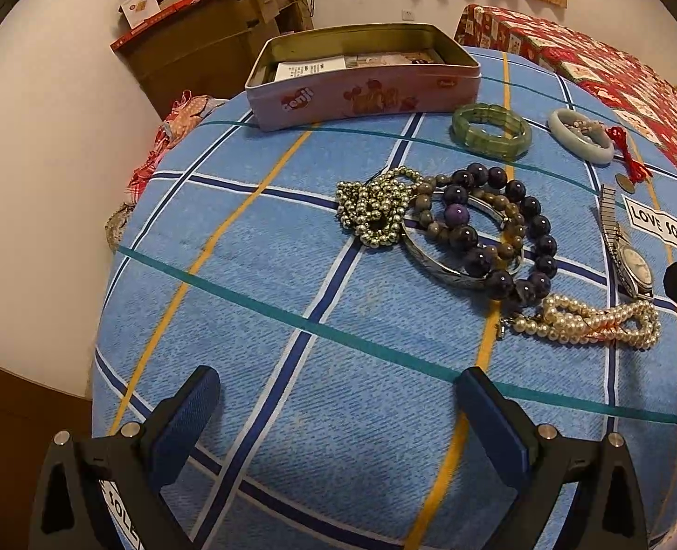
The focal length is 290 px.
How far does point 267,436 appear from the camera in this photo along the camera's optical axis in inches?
4.07

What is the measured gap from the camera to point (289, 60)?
0.281 m

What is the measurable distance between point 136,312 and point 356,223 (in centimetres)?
14.6

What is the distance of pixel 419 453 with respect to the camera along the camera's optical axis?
0.093 m

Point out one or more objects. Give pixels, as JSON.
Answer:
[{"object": "silver bangle", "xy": [433, 263]}]

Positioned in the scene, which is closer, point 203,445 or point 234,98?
point 203,445

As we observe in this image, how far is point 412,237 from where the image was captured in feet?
0.489

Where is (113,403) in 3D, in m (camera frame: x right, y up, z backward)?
(-0.135, -0.075, -0.119)

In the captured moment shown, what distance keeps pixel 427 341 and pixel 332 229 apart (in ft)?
0.261

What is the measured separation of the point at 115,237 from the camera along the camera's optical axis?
81.4 centimetres

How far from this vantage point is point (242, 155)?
0.210 meters

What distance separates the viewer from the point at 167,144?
888 millimetres

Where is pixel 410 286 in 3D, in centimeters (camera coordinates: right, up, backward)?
(3.5, -0.6, -13.5)

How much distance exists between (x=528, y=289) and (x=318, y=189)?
0.134m

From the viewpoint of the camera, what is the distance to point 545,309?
110mm

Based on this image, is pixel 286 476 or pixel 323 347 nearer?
pixel 286 476

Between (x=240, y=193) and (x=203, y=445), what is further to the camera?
(x=240, y=193)

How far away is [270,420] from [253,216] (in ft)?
0.393
